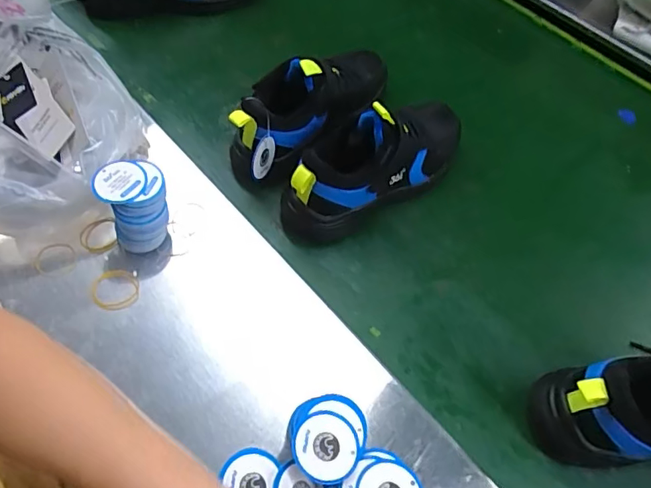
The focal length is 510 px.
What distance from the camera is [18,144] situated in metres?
0.442

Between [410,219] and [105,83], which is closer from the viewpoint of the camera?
[105,83]

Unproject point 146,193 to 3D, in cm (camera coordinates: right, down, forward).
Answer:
(-16.5, -4.7, 45.1)

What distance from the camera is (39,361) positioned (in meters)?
0.329

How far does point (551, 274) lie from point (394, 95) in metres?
0.299

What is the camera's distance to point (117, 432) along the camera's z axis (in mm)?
326

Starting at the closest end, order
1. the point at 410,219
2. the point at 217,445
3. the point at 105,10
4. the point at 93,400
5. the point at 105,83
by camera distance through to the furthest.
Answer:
the point at 93,400 < the point at 217,445 < the point at 105,83 < the point at 410,219 < the point at 105,10

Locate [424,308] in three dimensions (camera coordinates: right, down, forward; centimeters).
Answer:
(9.8, 6.4, 54.3)

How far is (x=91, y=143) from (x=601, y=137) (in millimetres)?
607

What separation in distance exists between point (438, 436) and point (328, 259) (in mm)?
196

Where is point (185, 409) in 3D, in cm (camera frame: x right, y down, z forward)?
(-11.9, 13.9, 43.0)

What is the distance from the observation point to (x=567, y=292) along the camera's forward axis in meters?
0.558

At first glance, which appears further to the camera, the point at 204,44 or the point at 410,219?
the point at 204,44

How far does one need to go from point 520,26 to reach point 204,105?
477 millimetres

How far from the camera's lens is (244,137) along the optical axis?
0.549 meters

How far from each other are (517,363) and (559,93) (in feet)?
1.277

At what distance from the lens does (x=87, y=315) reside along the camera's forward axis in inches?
17.73

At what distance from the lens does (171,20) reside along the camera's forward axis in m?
0.700

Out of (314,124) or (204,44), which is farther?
(204,44)

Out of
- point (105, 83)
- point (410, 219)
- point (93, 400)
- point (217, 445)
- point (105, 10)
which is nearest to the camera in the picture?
point (93, 400)

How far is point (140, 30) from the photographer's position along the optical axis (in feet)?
2.276

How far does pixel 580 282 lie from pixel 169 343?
418 mm

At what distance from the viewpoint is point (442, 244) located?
0.574m
